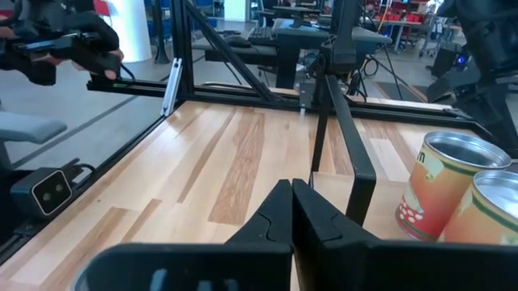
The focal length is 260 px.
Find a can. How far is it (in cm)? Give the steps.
Position in the image: (435, 182)
Edges: (397, 222), (479, 138)
Apparent size = √((479 − 397)² + (222 − 138)²) = 117 px
True size ≈ 11.8 cm
Depth = focal length × true size / apparent size = 260 × 11.8 / 117 = 26.2 cm
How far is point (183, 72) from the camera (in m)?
0.676
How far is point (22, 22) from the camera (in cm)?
32.9
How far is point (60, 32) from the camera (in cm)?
34.3
